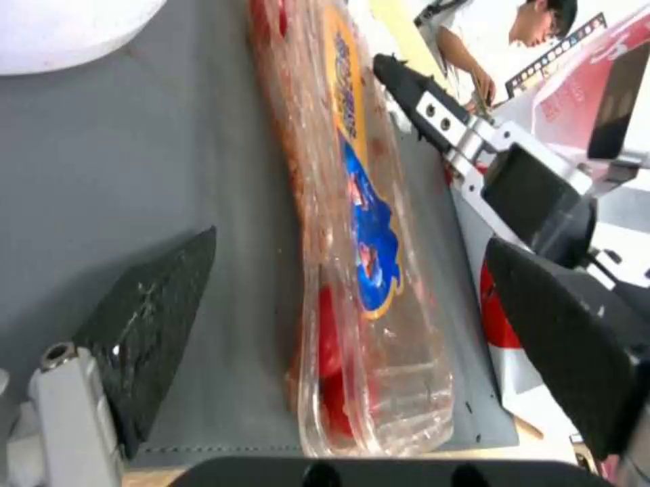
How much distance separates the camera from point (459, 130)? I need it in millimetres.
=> 181
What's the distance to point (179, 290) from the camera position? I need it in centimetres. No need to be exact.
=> 9
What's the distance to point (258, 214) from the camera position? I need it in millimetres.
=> 150
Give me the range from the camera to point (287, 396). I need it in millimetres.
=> 133
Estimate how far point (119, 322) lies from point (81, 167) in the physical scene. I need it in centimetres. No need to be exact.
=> 5
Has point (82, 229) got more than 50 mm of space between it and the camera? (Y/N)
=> Y.
